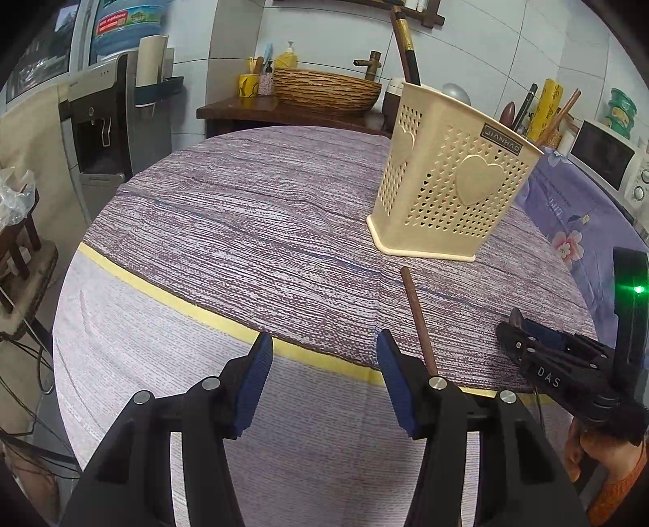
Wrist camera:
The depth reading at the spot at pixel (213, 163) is 30.8 cm.
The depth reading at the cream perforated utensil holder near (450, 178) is 17.4 cm.
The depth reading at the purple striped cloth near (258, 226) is 23.0 cm.
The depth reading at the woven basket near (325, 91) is 59.7 cm.
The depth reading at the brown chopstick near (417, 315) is 18.4 cm.
